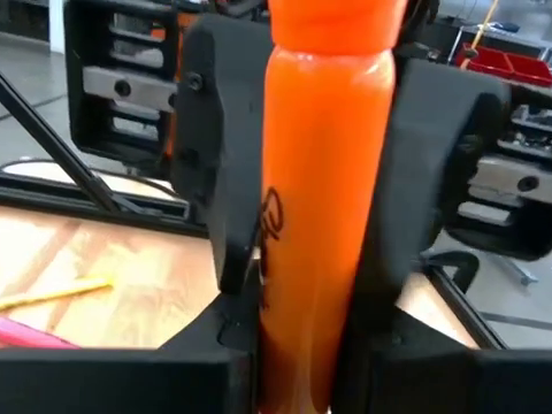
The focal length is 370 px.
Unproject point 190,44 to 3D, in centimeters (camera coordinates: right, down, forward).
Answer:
(-2.6, -4.9, 11.1)

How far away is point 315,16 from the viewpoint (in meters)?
0.049

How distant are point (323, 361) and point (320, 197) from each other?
0.035 m

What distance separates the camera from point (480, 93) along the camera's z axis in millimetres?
109

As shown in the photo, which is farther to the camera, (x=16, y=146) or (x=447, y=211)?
(x=16, y=146)

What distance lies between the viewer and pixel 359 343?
6.5cm

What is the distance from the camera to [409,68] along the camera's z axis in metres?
0.109

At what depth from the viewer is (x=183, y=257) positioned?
1.644ft

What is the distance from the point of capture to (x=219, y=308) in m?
0.072

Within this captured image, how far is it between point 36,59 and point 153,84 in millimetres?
5626

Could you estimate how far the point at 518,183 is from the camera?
0.135 m

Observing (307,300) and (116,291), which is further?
(116,291)

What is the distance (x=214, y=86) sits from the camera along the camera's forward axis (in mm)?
107

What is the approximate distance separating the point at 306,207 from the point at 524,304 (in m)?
2.760

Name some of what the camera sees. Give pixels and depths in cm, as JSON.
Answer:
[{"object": "orange marker", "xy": [320, 197], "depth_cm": 5.9}]

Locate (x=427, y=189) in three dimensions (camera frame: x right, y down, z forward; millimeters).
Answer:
(33, -4, 86)

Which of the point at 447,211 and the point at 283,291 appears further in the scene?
the point at 447,211

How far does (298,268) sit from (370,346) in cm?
1.7
